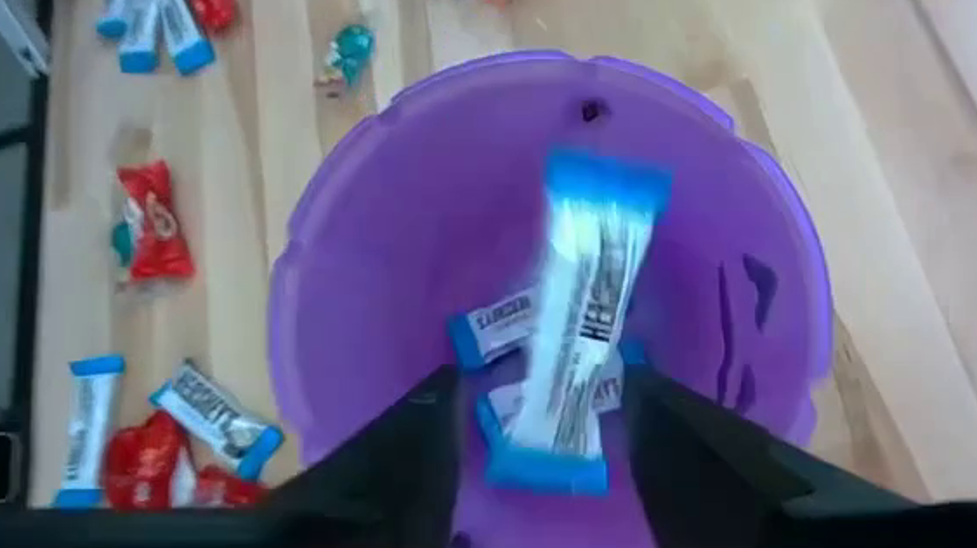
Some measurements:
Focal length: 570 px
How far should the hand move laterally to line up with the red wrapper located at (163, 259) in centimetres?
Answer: Estimate: 23.2 cm left.
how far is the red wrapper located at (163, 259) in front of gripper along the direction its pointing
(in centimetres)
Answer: Estimated 25.4 cm.
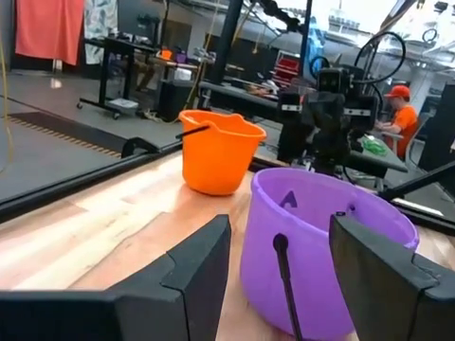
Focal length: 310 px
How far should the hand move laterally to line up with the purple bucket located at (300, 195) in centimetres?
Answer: Estimate: 5.1 cm right.
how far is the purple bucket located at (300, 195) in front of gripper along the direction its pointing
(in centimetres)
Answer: Estimated 27.8 cm.
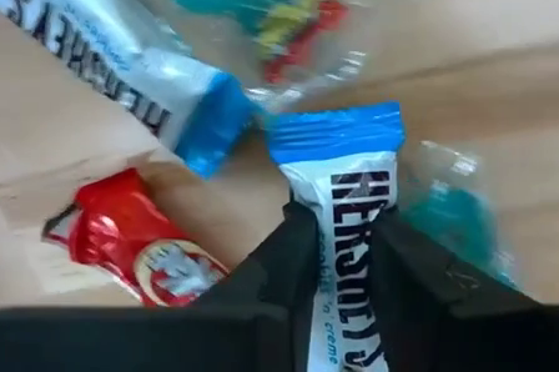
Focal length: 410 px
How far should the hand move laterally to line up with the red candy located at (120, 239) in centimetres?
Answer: Estimate: 6.1 cm left.
